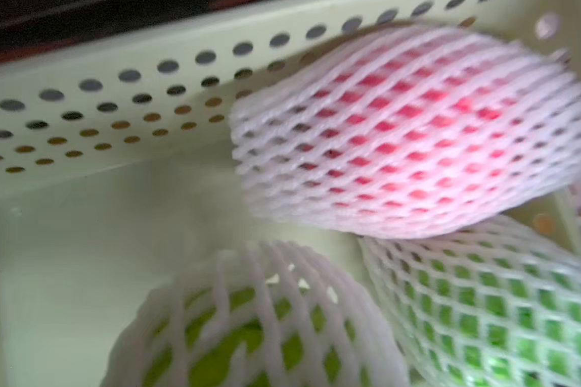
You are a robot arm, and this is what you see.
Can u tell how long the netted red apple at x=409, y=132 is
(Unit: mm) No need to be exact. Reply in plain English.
Measured end to end, the netted red apple at x=409, y=132 is approximately 128 millimeters.
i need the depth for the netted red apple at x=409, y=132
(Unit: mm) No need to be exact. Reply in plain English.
The distance from the camera to the netted red apple at x=409, y=132 is 114 millimeters.
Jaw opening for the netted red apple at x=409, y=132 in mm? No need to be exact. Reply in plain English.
The netted red apple at x=409, y=132 has a width of 76 millimeters.
